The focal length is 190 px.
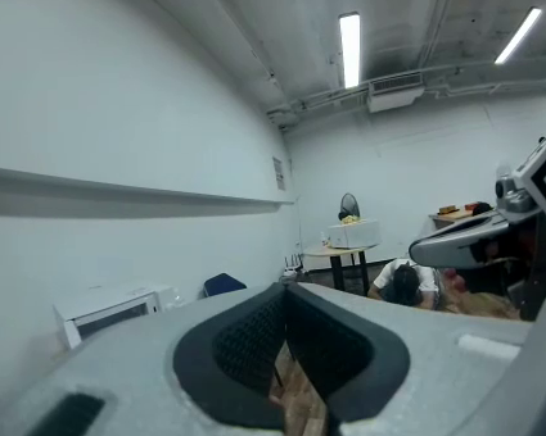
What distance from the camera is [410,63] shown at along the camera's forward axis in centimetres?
232.5

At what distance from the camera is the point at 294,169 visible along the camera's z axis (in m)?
4.051

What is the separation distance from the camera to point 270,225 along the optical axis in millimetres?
2983

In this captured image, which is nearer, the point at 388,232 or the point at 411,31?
the point at 411,31

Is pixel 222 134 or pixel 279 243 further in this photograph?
pixel 279 243

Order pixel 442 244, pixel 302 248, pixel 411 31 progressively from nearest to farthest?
1. pixel 442 244
2. pixel 411 31
3. pixel 302 248

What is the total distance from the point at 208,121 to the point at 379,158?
10.554ft

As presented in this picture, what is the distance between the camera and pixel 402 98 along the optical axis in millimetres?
2666

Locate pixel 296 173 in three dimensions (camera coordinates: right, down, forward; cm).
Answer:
(49.5, -94.8, 404.4)

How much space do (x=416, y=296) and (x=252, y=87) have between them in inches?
125.83

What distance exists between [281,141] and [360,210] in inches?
85.16

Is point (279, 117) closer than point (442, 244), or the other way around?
point (442, 244)

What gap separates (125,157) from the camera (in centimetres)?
88.5

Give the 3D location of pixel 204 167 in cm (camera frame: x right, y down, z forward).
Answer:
(-57.2, -41.3, 153.4)

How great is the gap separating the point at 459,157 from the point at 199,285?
4678 mm

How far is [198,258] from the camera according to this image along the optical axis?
1.546m

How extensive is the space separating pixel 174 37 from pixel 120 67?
0.804 m

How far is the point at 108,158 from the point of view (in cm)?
79.1

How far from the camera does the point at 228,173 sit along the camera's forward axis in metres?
1.844

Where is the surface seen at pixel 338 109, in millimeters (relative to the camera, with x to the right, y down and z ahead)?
(1395, -2293, 3573)

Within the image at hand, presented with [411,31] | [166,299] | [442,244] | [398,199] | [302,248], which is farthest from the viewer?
[302,248]

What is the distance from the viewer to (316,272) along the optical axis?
3.821m

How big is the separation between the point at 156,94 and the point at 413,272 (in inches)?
91.48
